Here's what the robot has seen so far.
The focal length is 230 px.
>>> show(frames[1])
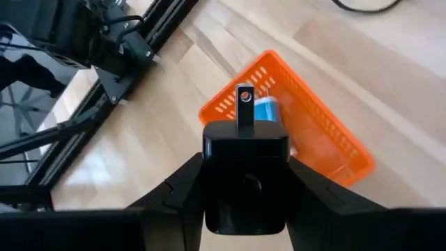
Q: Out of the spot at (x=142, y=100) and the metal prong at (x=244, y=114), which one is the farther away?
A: the spot at (x=142, y=100)
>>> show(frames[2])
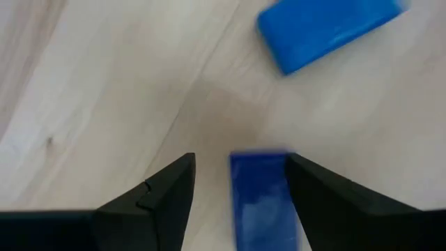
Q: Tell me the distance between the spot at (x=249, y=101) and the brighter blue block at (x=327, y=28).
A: 0.05 metres
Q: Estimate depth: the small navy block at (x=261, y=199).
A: 0.11 metres
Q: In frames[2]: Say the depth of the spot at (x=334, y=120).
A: 0.13 metres
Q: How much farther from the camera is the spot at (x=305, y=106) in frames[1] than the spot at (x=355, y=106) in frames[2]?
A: 0.14 metres
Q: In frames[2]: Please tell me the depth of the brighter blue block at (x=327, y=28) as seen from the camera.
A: 0.11 metres
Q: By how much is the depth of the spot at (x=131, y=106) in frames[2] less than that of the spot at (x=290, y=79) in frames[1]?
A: 0.10 metres
